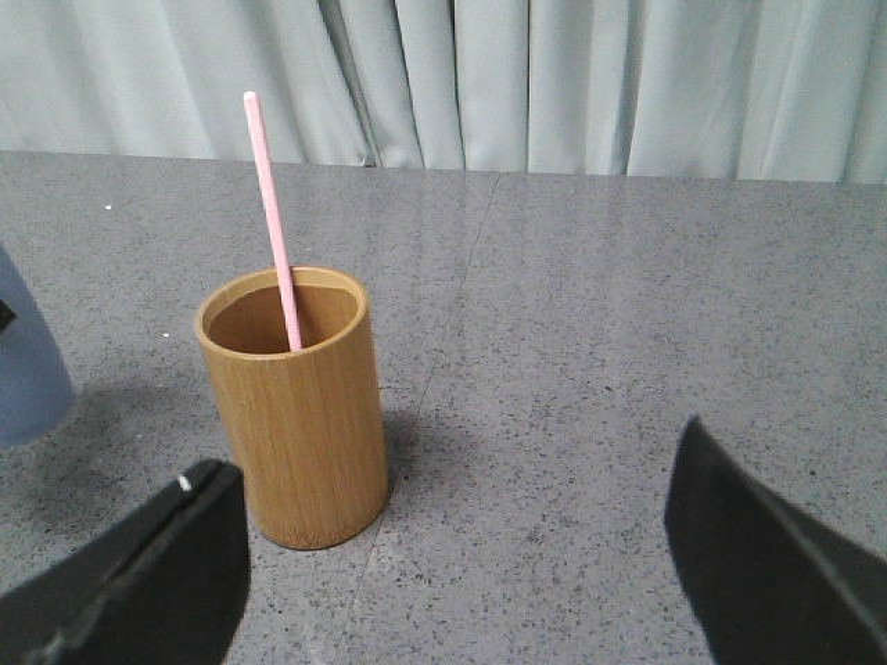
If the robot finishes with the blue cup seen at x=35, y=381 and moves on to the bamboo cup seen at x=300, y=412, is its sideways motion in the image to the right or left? right
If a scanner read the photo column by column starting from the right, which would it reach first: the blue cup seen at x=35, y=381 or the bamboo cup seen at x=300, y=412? the bamboo cup
